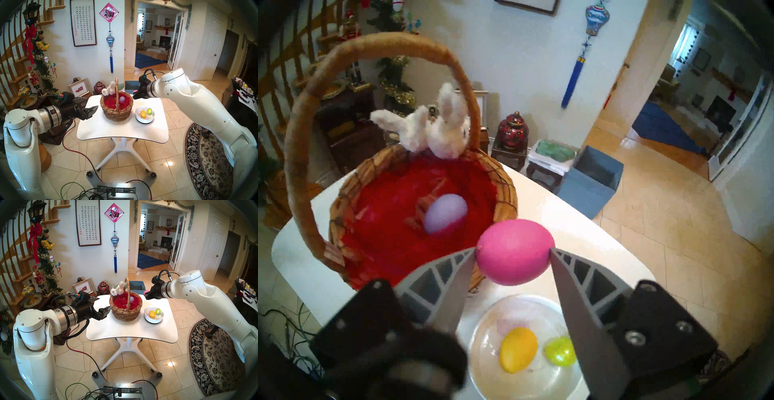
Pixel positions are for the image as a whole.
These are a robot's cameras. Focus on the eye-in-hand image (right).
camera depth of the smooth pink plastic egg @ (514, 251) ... 11 cm
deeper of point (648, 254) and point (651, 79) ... point (651, 79)
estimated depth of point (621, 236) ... 141 cm
